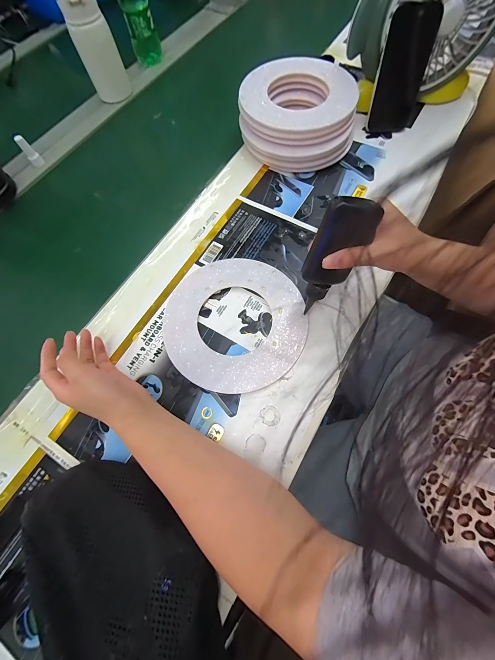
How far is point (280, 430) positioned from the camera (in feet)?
1.028

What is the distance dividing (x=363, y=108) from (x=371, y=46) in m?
0.083

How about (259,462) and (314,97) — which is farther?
(314,97)

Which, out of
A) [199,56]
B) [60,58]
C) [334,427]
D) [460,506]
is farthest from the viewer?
[60,58]

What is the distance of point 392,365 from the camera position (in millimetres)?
487

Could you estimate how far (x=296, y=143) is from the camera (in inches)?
16.42

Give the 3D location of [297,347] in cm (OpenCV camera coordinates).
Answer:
(6.6, 2.2, 34.0)

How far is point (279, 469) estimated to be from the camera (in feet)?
0.969

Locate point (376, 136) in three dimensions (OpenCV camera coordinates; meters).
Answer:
(0.240, -0.360, 0.481)

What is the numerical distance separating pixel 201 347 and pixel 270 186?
0.312 metres

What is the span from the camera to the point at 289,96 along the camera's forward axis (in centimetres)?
47.0

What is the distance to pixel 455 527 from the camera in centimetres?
20.9

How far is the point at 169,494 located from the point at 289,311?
0.819 ft

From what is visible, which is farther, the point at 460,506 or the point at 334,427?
the point at 334,427

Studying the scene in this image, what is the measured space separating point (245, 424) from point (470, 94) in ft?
2.467

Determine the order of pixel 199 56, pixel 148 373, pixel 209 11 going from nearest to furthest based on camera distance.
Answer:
pixel 148 373
pixel 199 56
pixel 209 11

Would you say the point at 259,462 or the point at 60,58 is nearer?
the point at 259,462

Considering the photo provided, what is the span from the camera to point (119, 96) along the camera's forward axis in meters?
0.572

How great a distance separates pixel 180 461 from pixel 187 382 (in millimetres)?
104

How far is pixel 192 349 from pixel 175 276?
12.5cm

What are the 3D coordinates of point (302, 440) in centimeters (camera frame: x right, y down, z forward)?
(6.6, 13.2, 31.0)

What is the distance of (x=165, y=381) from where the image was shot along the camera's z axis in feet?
1.118

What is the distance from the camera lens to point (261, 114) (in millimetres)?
414
